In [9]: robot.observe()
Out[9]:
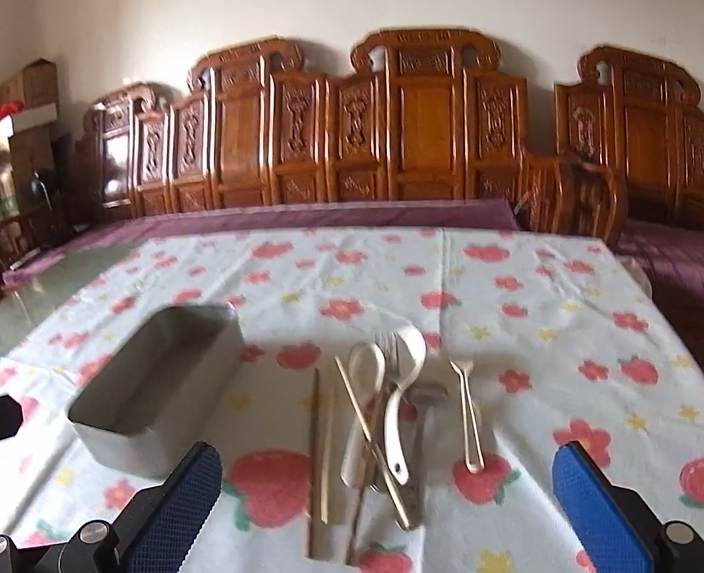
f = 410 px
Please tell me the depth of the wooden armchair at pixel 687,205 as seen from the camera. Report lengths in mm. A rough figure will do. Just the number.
1101
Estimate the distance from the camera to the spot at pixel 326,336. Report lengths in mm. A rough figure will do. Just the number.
474
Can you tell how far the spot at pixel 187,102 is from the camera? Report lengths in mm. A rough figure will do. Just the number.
1514
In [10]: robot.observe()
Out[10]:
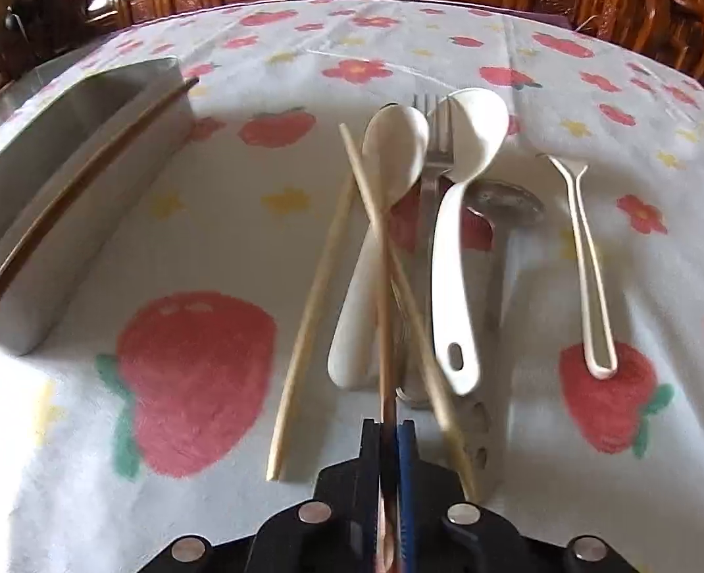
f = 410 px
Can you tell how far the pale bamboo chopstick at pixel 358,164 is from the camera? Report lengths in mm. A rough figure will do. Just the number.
195
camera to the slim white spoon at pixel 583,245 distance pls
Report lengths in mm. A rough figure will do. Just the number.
164
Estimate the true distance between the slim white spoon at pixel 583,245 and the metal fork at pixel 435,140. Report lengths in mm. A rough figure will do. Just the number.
96
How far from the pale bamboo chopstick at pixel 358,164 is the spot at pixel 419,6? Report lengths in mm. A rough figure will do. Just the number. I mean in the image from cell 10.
442
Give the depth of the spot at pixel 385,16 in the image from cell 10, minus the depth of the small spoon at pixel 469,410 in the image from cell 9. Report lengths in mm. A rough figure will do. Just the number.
92
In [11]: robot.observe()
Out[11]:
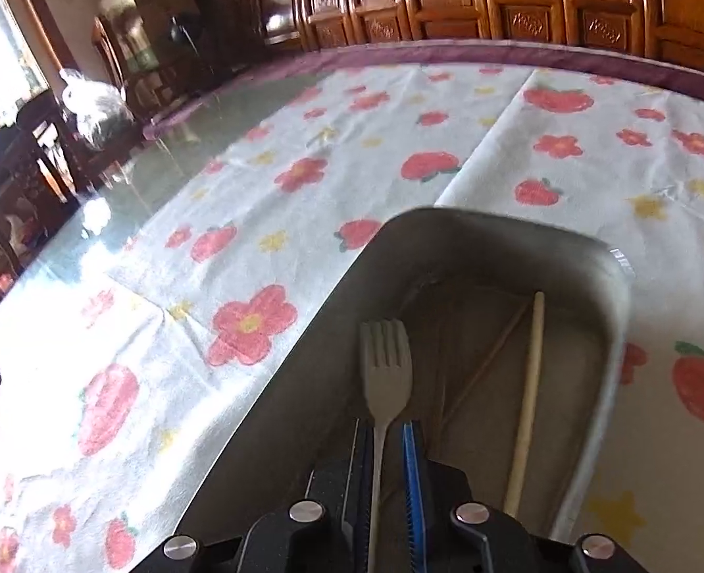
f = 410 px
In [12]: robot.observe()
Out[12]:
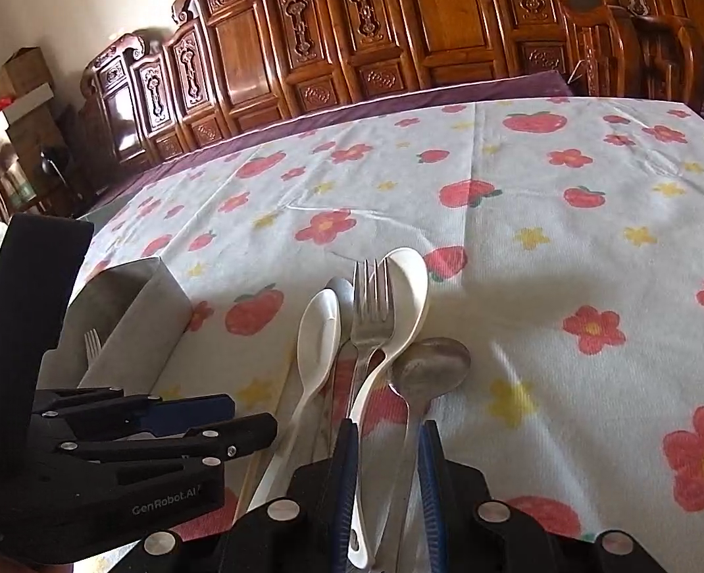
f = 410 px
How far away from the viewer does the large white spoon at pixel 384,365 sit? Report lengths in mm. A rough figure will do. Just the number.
199
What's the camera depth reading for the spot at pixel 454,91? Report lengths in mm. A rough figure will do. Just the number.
977
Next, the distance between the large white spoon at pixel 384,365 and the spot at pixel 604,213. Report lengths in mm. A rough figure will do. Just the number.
209
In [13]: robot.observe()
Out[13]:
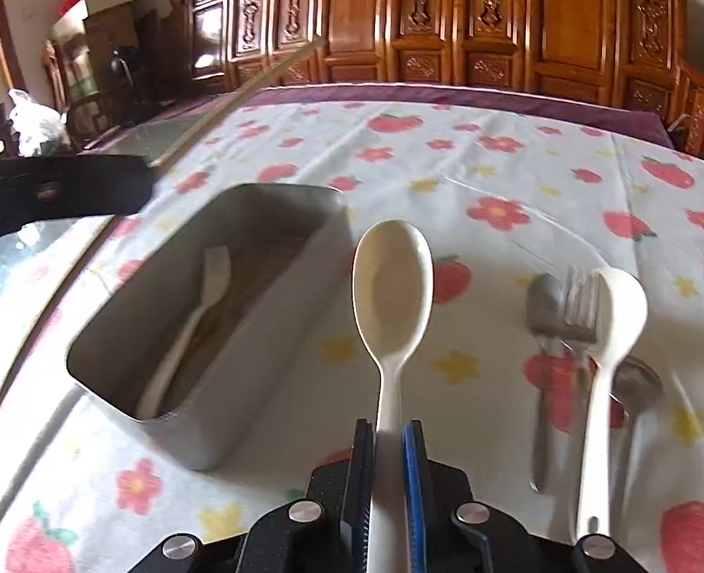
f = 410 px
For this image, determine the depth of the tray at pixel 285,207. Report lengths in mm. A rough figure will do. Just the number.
330
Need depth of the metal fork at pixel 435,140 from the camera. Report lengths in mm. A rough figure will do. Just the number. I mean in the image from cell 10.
208
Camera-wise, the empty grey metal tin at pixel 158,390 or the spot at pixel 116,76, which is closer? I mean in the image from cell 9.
empty grey metal tin at pixel 158,390
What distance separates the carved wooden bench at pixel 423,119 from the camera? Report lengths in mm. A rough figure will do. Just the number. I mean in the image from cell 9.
1318
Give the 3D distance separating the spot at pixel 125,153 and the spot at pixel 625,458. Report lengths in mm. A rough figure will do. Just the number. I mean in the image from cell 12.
2034
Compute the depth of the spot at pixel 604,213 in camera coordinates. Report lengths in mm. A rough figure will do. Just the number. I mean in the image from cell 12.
262
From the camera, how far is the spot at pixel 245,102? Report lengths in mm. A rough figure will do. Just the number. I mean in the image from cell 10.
282
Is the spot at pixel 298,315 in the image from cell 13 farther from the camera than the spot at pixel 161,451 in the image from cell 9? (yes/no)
No
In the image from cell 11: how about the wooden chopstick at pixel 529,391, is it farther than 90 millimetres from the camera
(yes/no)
Yes
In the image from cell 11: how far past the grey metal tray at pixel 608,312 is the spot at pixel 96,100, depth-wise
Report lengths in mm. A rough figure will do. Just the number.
1268
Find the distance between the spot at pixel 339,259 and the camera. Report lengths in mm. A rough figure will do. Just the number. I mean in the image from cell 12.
314
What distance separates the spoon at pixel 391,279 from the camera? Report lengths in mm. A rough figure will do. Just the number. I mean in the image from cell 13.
162
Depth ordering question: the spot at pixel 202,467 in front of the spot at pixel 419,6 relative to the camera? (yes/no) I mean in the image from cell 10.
Yes
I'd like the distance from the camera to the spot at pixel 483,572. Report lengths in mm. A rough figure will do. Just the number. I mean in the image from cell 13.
58
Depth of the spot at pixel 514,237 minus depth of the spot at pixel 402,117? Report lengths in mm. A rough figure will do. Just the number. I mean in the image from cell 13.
-255
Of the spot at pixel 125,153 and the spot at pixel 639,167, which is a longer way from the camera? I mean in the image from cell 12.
spot at pixel 125,153
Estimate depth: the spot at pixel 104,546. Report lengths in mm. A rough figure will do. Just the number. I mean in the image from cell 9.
59
